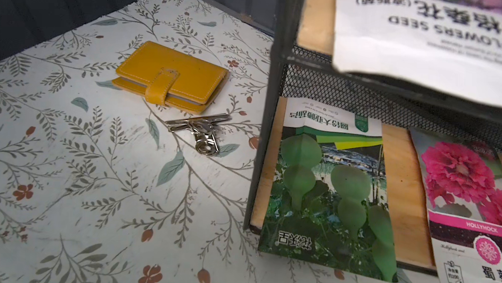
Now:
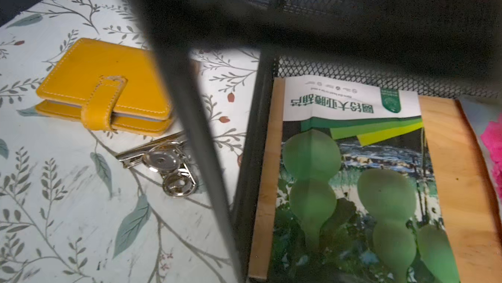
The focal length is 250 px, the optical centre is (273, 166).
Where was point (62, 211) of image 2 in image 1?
[123, 151]
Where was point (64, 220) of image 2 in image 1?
[124, 157]
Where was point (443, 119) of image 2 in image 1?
[396, 141]
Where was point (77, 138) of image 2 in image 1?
[137, 107]
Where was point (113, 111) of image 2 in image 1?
[168, 92]
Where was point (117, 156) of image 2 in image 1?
[165, 123]
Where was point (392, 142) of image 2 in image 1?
[359, 150]
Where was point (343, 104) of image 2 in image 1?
[327, 121]
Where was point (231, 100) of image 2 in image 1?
[249, 101]
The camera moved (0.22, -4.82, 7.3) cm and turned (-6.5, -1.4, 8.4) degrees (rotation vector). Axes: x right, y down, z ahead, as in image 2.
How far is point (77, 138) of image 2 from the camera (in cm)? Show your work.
Same point in image 1: (137, 107)
Lens distortion: small
Without the rotation = (137, 107) rotated by (6.5, 1.4, -8.4) degrees = (132, 98)
Shift in x = 132 - 77 = 55 px
Pixels from centre = 132 - 273 = -141 px
Depth = (focal length · move right - pixels from centre · move ahead) / shift = (250 · 0.22 - (-141) · 7.3) / 55 = (55 - (-1029.3)) / 55 = 1084.3 / 55 = 19.7 cm
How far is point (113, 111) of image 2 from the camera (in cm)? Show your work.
Same point in image 1: (168, 92)
Lens distortion: small
Without the rotation = (168, 92) rotated by (6.5, 1.4, -8.4) degrees = (159, 77)
Shift in x = 159 - 113 = 46 px
Pixels from centre = 159 - 273 = -114 px
Depth = (focal length · move right - pixels from centre · move ahead) / shift = (250 · 0.22 - (-114) · 7.3) / 46 = (55 - (-832.2)) / 46 = 887.2 / 46 = 19.3 cm
